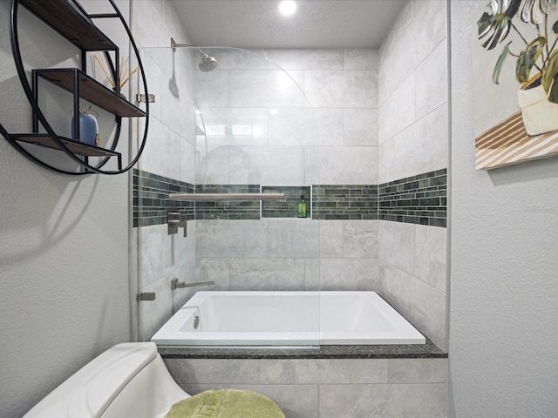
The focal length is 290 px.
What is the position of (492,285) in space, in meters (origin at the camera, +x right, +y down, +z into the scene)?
(0.83, 0.30, 1.13)

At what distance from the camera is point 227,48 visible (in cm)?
161

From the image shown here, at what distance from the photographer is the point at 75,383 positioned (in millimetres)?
969

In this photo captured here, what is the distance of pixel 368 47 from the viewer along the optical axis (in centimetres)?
249

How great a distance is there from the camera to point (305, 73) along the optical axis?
8.23 ft

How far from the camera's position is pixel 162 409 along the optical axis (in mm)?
1229

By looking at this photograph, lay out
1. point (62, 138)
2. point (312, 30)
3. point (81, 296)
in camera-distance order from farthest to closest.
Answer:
point (312, 30)
point (81, 296)
point (62, 138)

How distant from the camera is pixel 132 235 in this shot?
1515 millimetres

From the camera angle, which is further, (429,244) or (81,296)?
(429,244)

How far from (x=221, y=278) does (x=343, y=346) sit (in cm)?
76

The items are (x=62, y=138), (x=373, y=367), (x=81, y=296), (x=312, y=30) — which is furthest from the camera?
(x=312, y=30)

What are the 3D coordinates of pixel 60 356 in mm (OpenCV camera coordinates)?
(-758, 513, 1009)

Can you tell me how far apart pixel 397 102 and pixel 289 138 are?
98cm

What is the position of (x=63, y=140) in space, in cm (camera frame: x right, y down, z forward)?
(-64, -20, 87)

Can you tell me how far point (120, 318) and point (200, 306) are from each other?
1.36 ft

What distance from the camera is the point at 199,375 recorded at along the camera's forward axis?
147 cm

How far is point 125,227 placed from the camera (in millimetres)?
1471

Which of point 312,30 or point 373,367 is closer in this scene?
point 373,367

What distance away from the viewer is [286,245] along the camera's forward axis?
168 cm

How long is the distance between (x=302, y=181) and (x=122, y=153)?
96cm

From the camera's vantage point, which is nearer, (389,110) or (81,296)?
(81,296)

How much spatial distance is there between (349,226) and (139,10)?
2.07m

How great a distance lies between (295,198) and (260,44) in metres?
1.56
